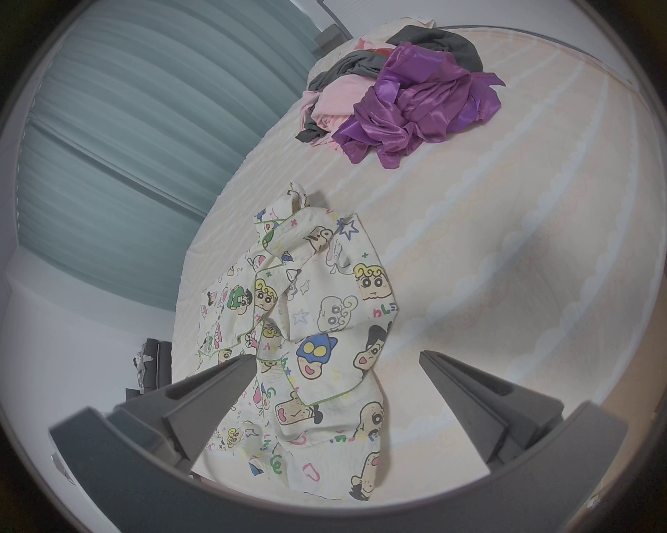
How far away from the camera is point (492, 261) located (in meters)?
0.120

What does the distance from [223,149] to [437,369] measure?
64.27 inches

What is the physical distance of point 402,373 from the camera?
0.450 ft

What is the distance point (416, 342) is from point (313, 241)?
16.4 centimetres

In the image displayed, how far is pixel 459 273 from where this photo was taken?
0.445ft

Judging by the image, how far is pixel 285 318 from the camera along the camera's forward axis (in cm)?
24.4

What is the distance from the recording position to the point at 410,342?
0.470 ft

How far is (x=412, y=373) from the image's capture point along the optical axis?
132mm

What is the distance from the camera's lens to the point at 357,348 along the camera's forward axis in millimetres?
150

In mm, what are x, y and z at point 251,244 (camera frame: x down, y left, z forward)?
(-54, 190, 400)

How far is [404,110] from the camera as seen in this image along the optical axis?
0.173 meters

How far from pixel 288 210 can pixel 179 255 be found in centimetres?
195.2

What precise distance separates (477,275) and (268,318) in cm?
26.3

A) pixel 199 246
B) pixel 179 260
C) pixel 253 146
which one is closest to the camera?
pixel 199 246

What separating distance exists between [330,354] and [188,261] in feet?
4.232

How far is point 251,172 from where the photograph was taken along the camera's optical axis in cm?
68.5

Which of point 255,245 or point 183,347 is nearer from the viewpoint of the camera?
point 255,245

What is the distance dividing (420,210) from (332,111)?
26.0 cm

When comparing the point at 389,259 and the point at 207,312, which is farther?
the point at 207,312

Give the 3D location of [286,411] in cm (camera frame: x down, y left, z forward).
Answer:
(15.0, 4.7, 15.4)

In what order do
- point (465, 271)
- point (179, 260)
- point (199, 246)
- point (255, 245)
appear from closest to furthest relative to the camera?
1. point (465, 271)
2. point (255, 245)
3. point (199, 246)
4. point (179, 260)

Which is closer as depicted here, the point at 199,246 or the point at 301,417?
the point at 301,417

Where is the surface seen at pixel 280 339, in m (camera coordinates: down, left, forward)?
(0.099, 0.070, 0.231)
